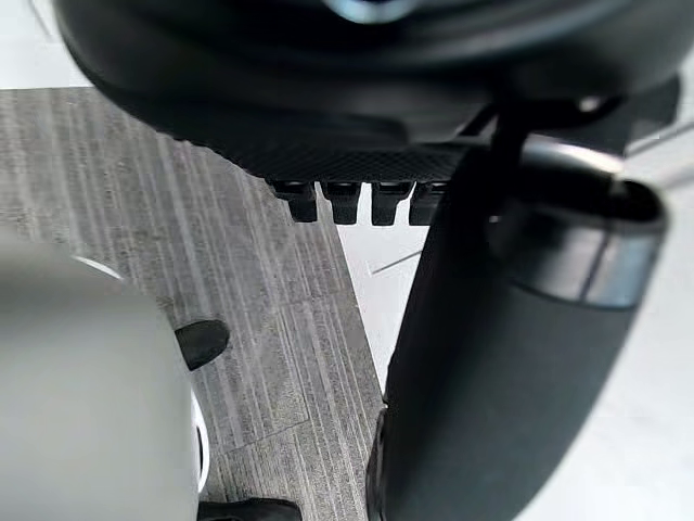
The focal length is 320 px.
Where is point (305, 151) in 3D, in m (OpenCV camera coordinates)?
(-0.012, -0.026, 0.067)

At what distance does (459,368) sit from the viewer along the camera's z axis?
0.172ft

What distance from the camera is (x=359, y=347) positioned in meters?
0.655

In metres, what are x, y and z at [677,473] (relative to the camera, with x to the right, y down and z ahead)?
(0.223, 0.140, 0.222)

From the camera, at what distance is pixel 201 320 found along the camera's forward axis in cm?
56.6

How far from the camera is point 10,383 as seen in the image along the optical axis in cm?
11.1

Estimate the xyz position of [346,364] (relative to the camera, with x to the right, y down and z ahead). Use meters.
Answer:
(-0.031, 0.175, 0.642)

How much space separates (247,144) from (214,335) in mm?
558

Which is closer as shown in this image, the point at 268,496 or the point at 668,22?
the point at 668,22

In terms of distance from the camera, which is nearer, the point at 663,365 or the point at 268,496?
the point at 663,365

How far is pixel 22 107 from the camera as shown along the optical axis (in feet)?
1.705

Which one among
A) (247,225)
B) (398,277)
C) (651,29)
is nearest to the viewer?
(651,29)

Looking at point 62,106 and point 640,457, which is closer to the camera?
point 640,457

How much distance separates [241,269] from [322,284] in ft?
0.511

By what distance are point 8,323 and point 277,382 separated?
500 millimetres

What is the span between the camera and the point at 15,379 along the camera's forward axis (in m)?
0.113

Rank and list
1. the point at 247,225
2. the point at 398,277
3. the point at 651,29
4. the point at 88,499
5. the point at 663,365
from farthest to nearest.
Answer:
the point at 247,225 > the point at 398,277 > the point at 663,365 > the point at 88,499 > the point at 651,29

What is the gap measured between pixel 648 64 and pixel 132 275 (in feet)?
2.147

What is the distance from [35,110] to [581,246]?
80.1 centimetres

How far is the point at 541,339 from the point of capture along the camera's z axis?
0.048 meters

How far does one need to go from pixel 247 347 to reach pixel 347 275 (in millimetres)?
237

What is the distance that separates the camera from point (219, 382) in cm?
55.7

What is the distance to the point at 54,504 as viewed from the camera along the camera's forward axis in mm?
107
